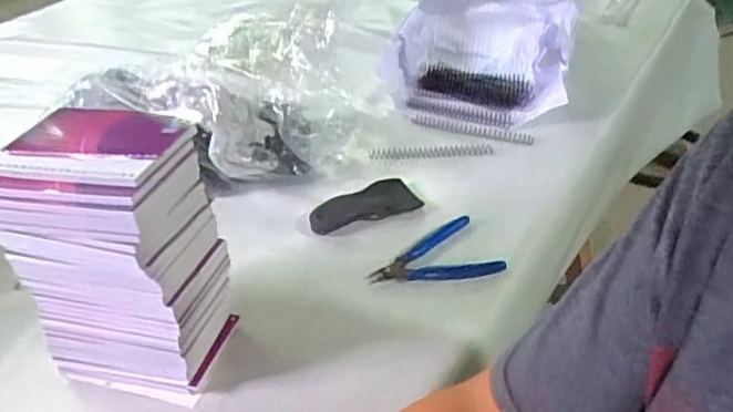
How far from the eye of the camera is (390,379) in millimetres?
498

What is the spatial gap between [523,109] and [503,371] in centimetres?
52.5

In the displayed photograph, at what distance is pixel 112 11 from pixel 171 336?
0.99 m

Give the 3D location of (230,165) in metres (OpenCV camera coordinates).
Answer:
(-0.146, -0.043, 0.671)

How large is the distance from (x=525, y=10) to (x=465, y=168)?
285 millimetres

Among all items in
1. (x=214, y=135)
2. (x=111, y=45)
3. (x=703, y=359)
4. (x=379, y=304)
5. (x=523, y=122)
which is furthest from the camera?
(x=111, y=45)

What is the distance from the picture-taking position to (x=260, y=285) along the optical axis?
59.3 centimetres

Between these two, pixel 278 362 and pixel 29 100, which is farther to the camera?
pixel 29 100

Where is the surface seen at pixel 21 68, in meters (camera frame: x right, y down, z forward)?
(-0.567, -0.227, 1.028)

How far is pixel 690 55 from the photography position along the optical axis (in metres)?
1.02

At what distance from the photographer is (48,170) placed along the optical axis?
0.42m

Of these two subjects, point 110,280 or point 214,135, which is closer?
point 110,280

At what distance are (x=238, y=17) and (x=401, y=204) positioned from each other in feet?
2.19

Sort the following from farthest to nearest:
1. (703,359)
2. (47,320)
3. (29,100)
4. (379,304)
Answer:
(29,100) → (379,304) → (47,320) → (703,359)

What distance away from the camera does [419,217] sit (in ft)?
2.15

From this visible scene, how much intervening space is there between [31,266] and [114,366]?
10.6 centimetres

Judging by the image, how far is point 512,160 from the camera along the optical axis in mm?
724

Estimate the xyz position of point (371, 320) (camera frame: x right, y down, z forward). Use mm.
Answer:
(4, 100, 547)

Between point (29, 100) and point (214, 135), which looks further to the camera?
point (29, 100)

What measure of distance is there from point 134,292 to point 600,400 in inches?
12.29

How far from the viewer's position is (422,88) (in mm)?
867

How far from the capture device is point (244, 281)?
1.955 ft

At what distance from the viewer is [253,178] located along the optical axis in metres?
0.70
